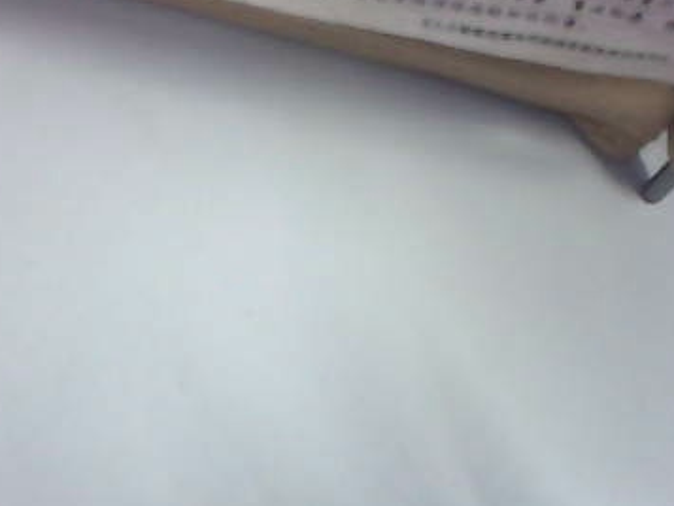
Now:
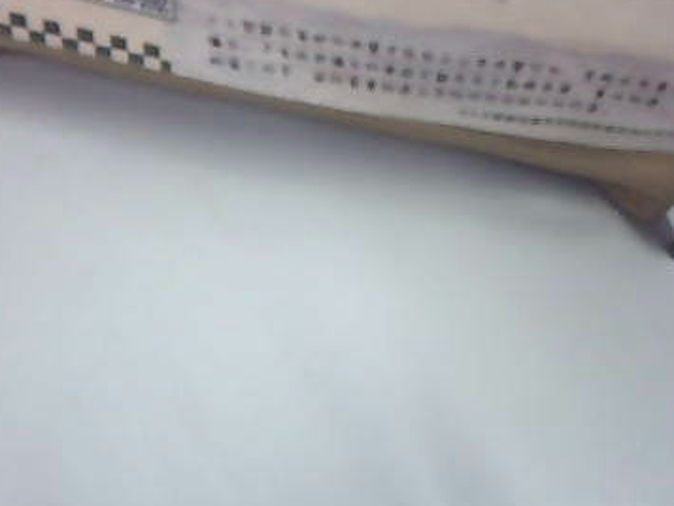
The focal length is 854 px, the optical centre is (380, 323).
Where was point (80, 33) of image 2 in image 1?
out of view
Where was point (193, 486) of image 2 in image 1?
[115, 433]
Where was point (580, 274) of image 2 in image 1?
[545, 214]
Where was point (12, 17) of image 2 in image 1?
out of view
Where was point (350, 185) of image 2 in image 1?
[298, 108]
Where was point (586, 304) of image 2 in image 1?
[550, 247]
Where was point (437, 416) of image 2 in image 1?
[388, 362]
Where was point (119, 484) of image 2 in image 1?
[31, 429]
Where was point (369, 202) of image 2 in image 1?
[319, 127]
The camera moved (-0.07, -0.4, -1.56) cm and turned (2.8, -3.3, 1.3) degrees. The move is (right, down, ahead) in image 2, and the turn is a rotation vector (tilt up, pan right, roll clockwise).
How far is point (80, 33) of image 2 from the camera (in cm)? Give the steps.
In image 1: out of view, so can't triangulate
Depth ≈ 16.0 cm
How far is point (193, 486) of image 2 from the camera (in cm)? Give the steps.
In image 1: (115, 433)
Lens distortion: small
With the camera's turn undone = (115, 433) rotated by (-2.8, 3.3, -1.3) degrees = (169, 479)
Parallax in x = 169 - 193 = -24 px
Pixels from centre = 169 - 380 = -211 px
Depth = (focal length · move right - pixels from centre · move ahead) / parallax = (854 · (-0.07) - (-211) · (-1.56)) / (-24) = (-59.78 - 329.16) / (-24) = -388.94 / (-24) = 16.2 cm
